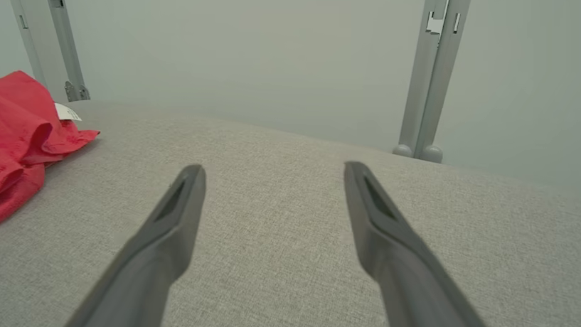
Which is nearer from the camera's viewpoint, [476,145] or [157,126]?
[157,126]

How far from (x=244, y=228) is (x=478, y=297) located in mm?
175

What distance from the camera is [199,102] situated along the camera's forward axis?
86.2 cm

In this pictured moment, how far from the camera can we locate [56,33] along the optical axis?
0.918 meters

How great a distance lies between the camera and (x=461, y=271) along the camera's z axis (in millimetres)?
267

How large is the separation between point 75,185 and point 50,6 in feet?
2.740

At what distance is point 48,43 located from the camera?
2.973 ft

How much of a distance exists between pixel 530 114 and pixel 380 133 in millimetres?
255

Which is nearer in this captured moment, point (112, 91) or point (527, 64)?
point (527, 64)

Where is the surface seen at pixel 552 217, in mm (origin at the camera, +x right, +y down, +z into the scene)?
(242, 50, 339)

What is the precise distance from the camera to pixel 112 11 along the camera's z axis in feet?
2.730

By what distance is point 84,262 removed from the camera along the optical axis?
25.8cm

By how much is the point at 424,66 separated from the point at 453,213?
401mm

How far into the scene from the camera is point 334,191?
13.72 inches

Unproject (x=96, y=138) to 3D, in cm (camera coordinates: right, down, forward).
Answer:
(-25.0, -3.1, 42.9)

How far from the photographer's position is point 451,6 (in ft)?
1.954

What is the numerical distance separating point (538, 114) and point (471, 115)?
0.341 ft

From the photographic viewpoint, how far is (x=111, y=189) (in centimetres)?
33.4

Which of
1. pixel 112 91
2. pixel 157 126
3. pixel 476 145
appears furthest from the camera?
pixel 112 91

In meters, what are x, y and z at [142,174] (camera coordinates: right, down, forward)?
(-0.156, 0.012, 0.358)

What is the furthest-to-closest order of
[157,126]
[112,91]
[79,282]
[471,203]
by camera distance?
[112,91] → [157,126] → [471,203] → [79,282]

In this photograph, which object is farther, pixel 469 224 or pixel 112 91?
pixel 112 91

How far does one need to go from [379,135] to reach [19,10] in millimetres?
935
